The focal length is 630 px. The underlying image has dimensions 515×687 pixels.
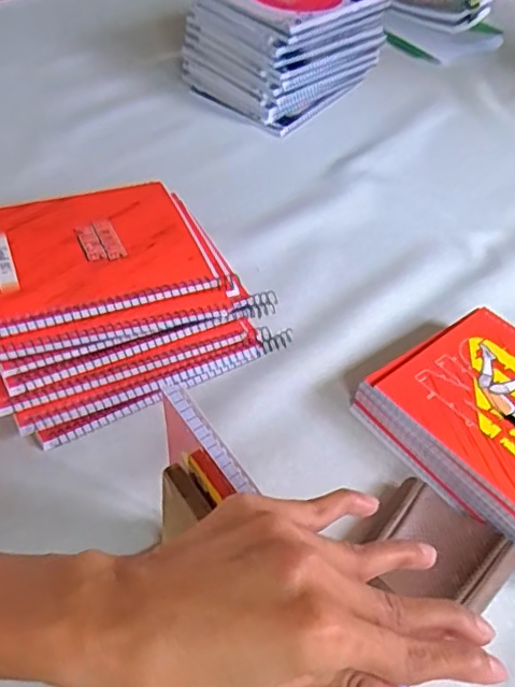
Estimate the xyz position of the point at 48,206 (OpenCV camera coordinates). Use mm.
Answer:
(-179, -117, 546)

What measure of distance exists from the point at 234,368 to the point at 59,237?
0.178 meters

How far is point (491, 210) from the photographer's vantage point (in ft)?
2.396

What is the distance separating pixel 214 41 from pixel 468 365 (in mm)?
552

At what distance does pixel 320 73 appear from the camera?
2.688 feet

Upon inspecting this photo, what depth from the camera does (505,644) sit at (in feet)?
1.299

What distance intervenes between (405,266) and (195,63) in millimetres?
427

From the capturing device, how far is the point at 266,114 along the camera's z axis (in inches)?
31.89

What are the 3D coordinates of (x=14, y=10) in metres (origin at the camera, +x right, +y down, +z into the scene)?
(-0.352, -0.483, 0.932)

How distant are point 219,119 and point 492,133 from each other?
1.210ft

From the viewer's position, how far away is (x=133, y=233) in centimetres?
52.6

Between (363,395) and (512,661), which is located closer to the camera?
(512,661)

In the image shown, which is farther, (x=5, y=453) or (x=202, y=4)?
(x=202, y=4)

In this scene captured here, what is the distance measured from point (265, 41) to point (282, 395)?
461mm

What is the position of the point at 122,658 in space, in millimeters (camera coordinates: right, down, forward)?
(-45, 105, 208)

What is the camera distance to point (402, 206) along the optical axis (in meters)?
0.717

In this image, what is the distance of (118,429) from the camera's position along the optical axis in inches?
19.11

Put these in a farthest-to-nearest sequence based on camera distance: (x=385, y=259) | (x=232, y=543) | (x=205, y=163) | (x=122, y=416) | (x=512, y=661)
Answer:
(x=205, y=163) → (x=385, y=259) → (x=122, y=416) → (x=512, y=661) → (x=232, y=543)

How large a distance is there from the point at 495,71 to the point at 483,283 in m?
0.522

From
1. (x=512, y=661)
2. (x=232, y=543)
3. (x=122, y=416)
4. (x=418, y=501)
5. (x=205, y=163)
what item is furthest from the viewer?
(x=205, y=163)

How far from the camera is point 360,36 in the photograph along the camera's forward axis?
836 mm

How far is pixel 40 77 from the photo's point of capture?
892 millimetres

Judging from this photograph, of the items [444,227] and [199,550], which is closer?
[199,550]
